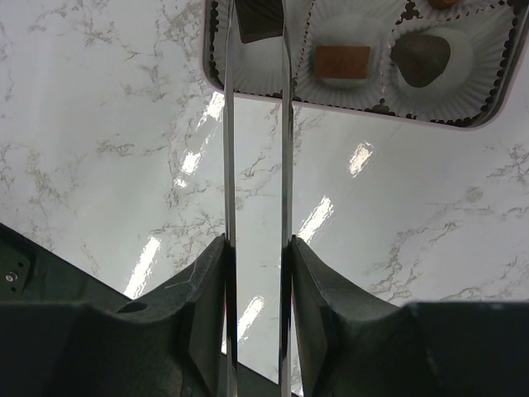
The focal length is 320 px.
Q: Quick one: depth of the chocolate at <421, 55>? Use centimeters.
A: 20.4 cm
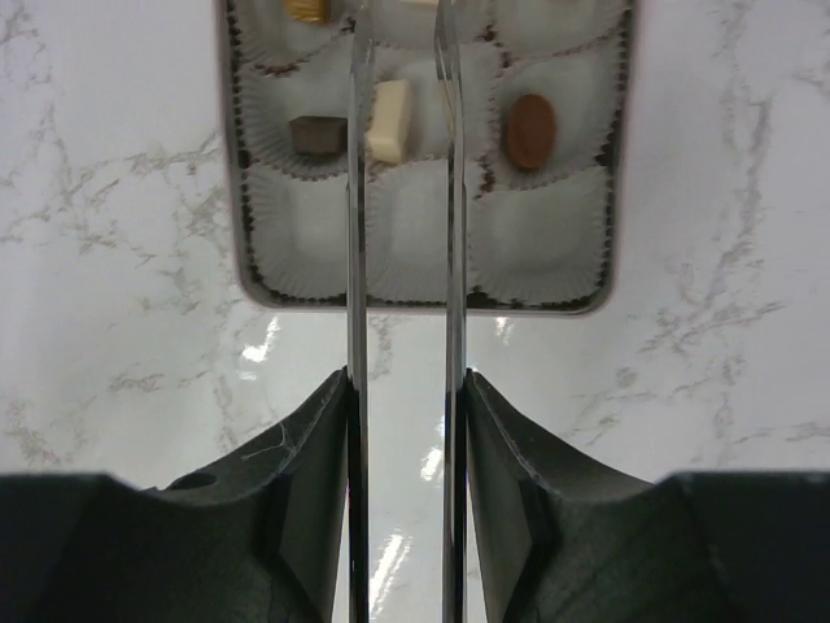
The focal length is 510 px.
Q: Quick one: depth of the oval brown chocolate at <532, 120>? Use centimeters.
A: 24.6 cm
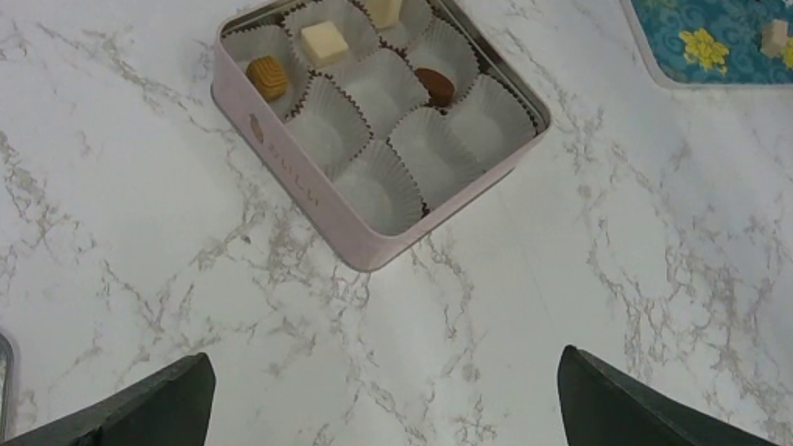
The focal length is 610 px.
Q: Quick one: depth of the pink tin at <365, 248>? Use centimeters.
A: 38.8 cm
